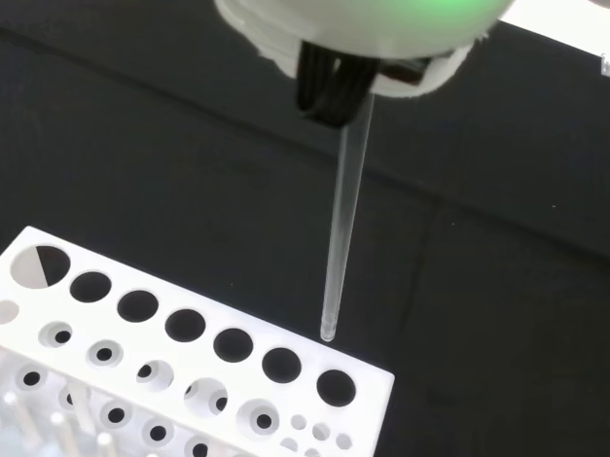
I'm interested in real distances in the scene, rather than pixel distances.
distance from pixel [337, 328] to pixel [517, 248] - 196 mm
distance from pixel [181, 52] to pixel [246, 79] - 76 mm
farther object (pixel [181, 52] | pixel [337, 328]) - Pixel [181, 52]
greater camera distance (pixel [246, 79], pixel [483, 259]) - Pixel [246, 79]
pixel [246, 158] ↔ pixel [483, 259] distance - 231 mm
